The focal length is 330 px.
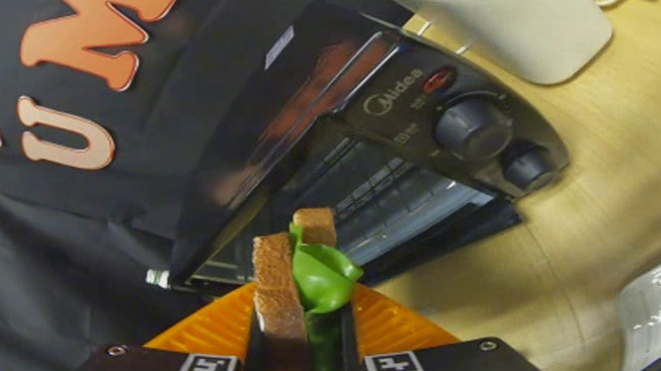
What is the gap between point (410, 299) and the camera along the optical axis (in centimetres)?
29.2

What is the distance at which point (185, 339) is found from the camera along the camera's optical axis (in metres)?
0.087

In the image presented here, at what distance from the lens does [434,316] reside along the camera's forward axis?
0.266 metres

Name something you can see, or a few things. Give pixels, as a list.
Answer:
- wooden table (658, 127)
- toaster oven (375, 148)
- sandwich (294, 294)
- wire rack (385, 198)
- white pop-up toaster (496, 1)

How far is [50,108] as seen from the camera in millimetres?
583

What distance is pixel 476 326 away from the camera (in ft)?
0.753

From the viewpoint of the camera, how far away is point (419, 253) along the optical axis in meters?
0.273

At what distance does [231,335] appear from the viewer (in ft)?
0.305

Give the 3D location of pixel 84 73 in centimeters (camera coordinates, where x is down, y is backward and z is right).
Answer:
(-28.3, -54.7, -54.3)

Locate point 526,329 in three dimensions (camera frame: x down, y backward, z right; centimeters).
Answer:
(12.3, -19.2, 14.8)

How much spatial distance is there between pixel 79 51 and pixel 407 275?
30.31 inches

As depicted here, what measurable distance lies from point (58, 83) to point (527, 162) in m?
0.871

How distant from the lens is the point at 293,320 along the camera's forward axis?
106 millimetres
